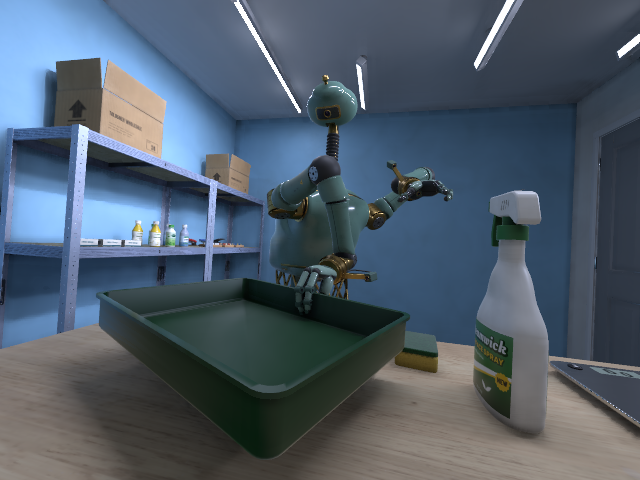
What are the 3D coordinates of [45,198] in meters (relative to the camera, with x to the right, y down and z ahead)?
(-1.359, -0.205, 1.313)

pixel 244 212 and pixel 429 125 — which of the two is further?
pixel 244 212

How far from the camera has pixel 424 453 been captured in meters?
0.247

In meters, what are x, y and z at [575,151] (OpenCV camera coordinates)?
(2.168, -0.751, 2.249)

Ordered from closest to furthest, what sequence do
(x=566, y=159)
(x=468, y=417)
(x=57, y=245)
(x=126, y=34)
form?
1. (x=468, y=417)
2. (x=57, y=245)
3. (x=126, y=34)
4. (x=566, y=159)

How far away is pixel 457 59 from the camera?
1.832 metres

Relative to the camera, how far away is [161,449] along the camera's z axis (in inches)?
9.22

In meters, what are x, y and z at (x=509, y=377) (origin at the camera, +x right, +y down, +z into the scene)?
(0.206, 0.150, 0.288)

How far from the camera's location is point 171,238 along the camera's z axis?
167.9 cm

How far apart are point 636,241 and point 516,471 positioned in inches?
92.46

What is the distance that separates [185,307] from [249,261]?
245.2 cm

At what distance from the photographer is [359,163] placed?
264.6 cm

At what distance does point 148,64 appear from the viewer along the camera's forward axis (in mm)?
1837

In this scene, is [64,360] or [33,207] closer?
[64,360]

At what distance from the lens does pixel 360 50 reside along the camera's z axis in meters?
1.800

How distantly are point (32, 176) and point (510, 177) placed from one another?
325.7cm

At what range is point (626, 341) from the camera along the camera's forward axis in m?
1.712

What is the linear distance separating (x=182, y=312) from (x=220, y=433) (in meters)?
0.257

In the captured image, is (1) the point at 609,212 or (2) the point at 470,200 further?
(2) the point at 470,200

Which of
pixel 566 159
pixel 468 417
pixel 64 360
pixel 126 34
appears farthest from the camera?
pixel 566 159

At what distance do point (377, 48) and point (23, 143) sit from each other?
6.603 feet

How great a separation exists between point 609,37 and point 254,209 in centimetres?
289.5

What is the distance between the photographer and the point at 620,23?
148.3cm
